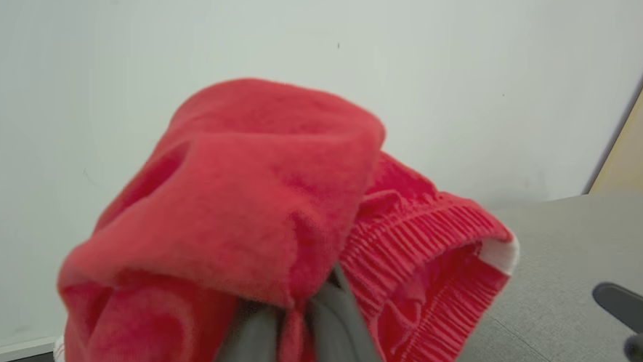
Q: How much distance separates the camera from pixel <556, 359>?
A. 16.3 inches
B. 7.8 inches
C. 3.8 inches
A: A.
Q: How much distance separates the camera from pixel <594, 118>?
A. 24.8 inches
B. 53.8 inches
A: B.
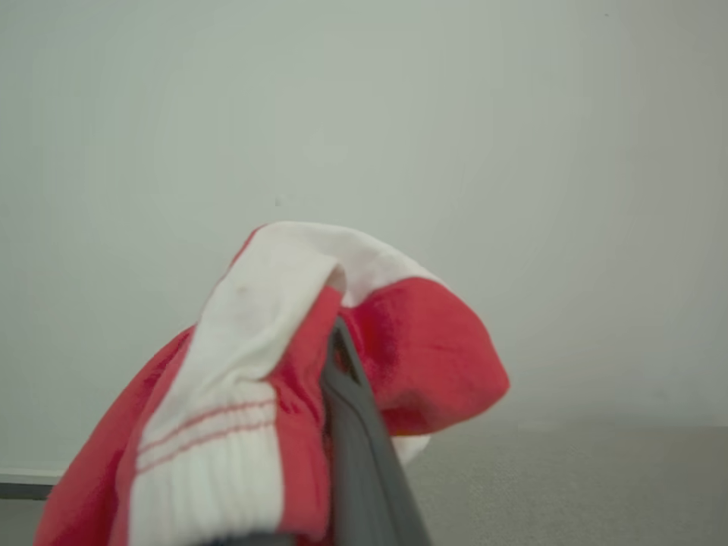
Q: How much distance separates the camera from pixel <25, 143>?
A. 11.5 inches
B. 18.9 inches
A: B.
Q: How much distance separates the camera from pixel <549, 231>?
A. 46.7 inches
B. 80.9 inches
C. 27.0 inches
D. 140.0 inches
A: C.
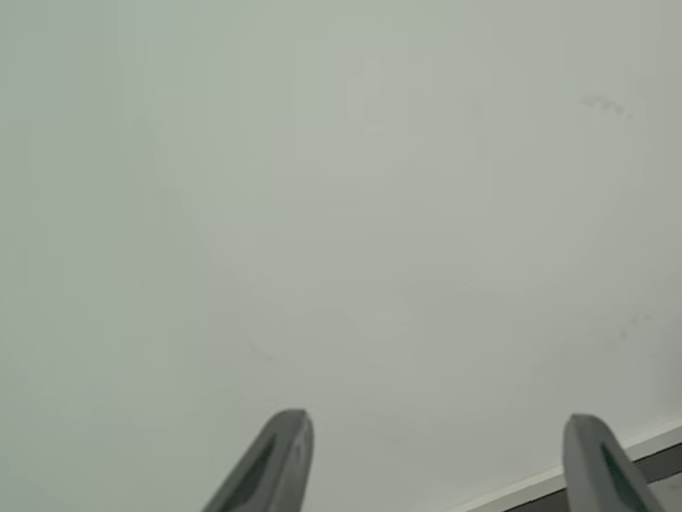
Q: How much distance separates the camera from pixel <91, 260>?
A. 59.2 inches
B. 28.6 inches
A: B.
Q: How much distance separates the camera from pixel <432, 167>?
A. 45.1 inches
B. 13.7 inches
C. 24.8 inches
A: C.
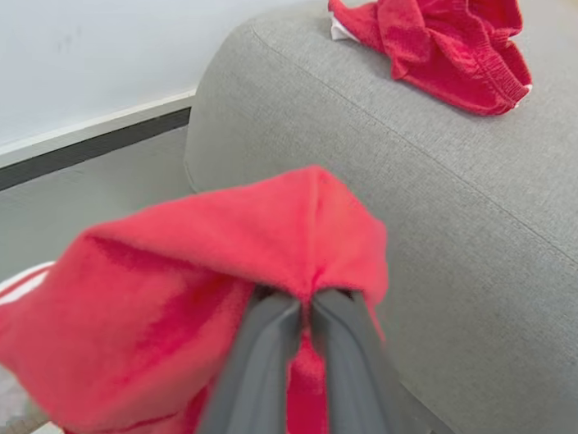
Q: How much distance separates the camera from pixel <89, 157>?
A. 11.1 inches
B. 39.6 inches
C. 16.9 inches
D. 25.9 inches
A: D.
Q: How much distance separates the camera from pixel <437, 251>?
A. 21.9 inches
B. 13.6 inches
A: B.
